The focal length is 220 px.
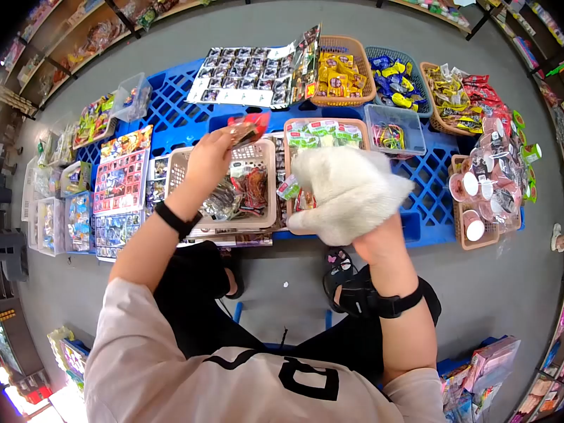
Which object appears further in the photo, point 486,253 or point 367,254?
point 486,253

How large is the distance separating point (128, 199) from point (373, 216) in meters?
0.827

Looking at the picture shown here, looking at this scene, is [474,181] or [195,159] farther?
[474,181]

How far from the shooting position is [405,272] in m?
0.217

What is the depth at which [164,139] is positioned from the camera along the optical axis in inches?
28.10

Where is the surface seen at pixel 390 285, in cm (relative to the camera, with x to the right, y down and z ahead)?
(13.0, 8.8, 22.6)

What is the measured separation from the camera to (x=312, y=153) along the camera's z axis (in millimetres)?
303

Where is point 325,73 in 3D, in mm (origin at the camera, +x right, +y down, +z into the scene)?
(153, -503, 663)

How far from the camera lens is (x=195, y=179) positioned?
325 millimetres

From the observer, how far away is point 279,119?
71.2cm

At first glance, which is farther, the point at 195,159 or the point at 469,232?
the point at 469,232

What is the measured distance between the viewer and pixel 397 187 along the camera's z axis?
182 mm

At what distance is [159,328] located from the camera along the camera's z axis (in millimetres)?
219

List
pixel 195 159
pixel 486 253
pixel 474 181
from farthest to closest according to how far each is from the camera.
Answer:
pixel 486 253, pixel 474 181, pixel 195 159

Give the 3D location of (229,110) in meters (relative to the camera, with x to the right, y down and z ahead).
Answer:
(-0.188, -0.364, 0.704)

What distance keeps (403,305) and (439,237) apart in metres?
0.593

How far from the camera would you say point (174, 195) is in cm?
32.1

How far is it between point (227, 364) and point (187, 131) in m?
0.761

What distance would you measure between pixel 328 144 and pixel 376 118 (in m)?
0.262

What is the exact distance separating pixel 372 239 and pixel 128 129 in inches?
40.09

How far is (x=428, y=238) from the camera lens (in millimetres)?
644

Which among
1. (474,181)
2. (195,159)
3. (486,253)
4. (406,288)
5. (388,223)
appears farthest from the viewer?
(486,253)

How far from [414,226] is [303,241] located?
0.411 m
